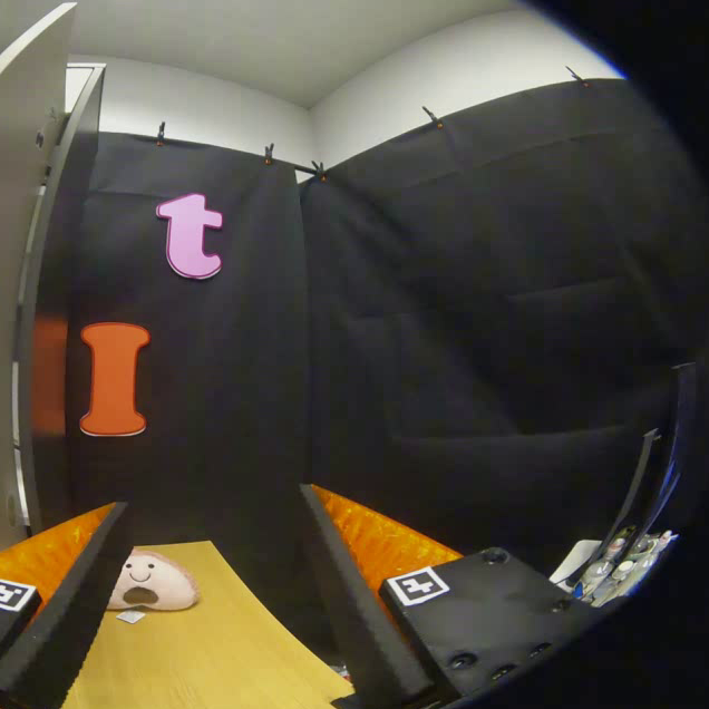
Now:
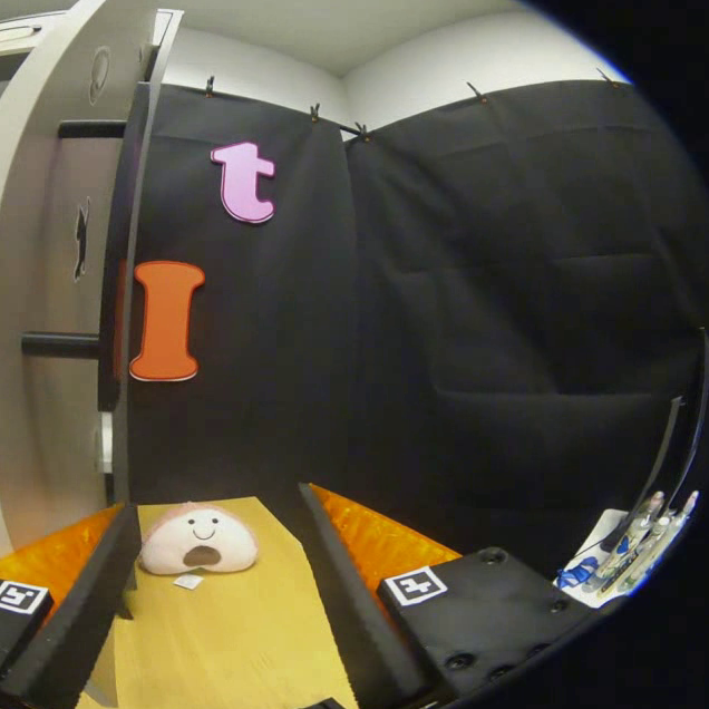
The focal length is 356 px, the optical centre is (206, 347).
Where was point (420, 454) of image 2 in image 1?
[378, 499]
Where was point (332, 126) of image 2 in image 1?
[287, 167]
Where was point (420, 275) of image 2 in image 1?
[373, 321]
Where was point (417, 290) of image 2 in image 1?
[370, 336]
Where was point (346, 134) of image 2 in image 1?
[301, 175]
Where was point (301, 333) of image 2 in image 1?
[250, 386]
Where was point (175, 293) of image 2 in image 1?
[121, 353]
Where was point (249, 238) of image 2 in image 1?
[195, 294]
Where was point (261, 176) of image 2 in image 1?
[208, 229]
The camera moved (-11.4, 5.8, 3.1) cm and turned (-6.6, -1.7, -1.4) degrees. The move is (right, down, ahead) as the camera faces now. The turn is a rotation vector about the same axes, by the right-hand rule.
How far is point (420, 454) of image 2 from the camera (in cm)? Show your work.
Same point in image 1: (378, 499)
Lens distortion: too large to triangulate
Estimated depth ≈ 85.4 cm
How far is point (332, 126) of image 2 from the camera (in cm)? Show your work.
Same point in image 1: (287, 167)
Lens distortion: too large to triangulate
Estimated depth ≈ 103.7 cm
